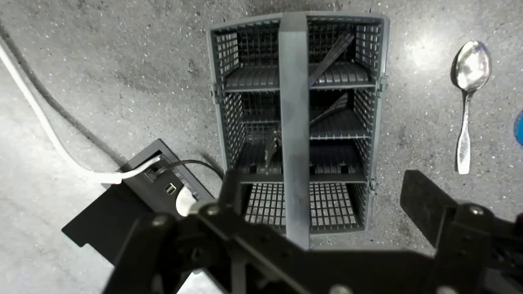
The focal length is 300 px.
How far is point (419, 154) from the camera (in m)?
0.406
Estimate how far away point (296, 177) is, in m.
0.192
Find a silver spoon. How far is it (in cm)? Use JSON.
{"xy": [472, 72], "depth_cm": 35.4}
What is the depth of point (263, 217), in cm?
36.0
